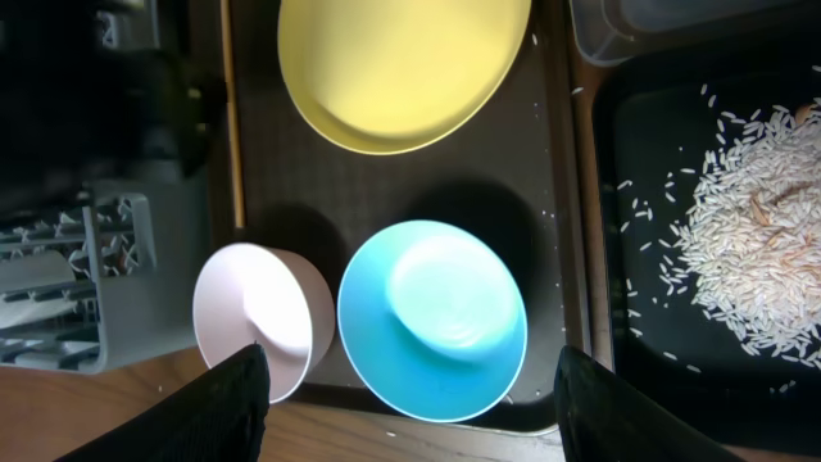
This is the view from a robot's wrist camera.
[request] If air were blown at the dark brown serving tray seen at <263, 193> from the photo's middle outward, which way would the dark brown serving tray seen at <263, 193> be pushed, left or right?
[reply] left
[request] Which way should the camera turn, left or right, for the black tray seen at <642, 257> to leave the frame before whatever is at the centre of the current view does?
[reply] left
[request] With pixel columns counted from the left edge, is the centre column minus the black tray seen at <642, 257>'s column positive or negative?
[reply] negative
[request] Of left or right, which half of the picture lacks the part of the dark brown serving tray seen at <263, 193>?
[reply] right
